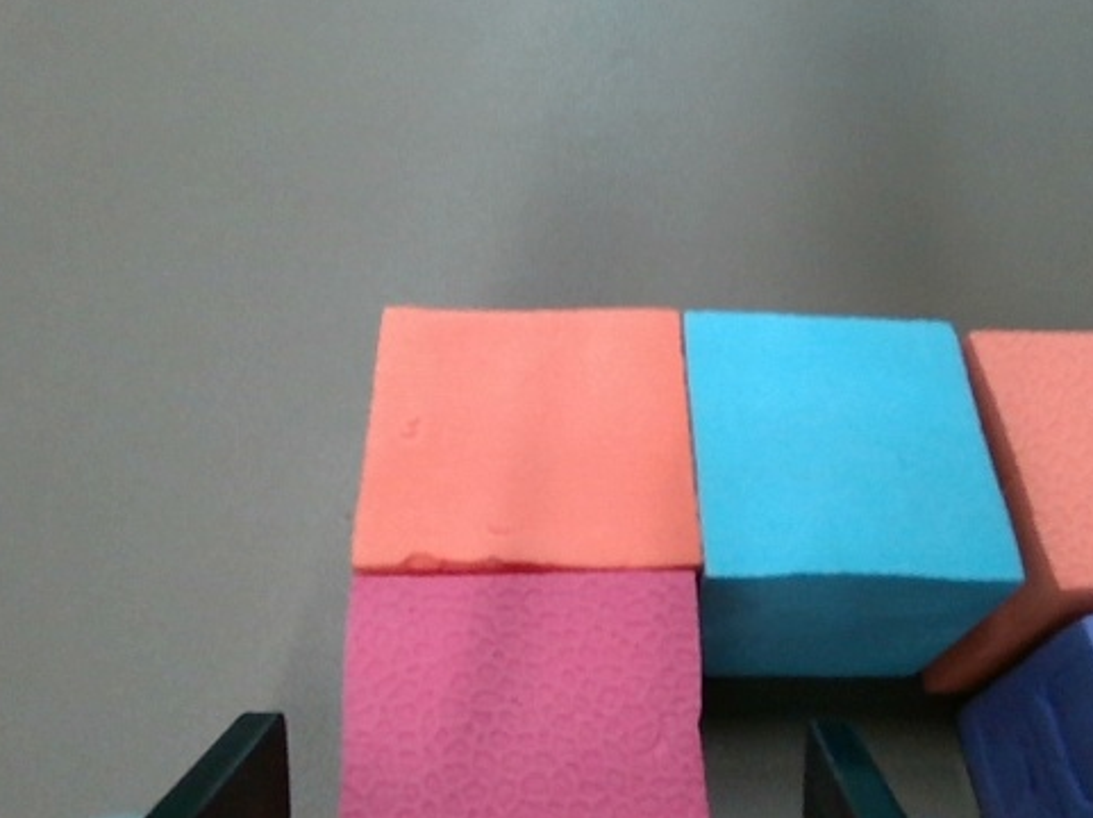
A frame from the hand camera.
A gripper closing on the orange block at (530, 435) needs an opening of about 61 mm.
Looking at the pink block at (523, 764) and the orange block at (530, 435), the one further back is the orange block.
